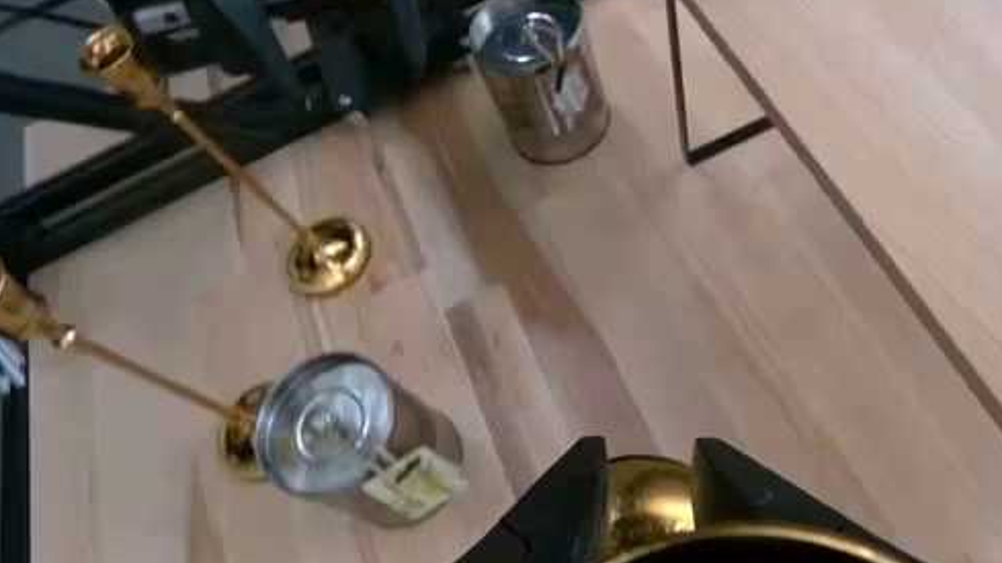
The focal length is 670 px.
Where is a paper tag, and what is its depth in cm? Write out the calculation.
Position in the image: (416, 482)
Edge pixels: (385, 505), (450, 462)
Span in pixels = sqrt((450 - 385)^2 + (505 - 462)^2) = 78 px
True span ≈ 3.8 cm
Depth = focal length * true span / span in pixels = 670 * 3.8 / 78 = 32.6 cm
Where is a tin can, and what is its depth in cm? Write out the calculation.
Position in the image: (531, 52)
Edge pixels: (490, 87), (593, 60)
Span in pixels = sqrt((593 - 490)^2 + (87 - 60)^2) = 106 px
True span ≈ 6.9 cm
Depth = focal length * true span / span in pixels = 670 * 6.9 / 106 = 43.6 cm
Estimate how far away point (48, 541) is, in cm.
44.0
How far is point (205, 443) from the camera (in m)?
0.447
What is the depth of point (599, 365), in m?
0.413
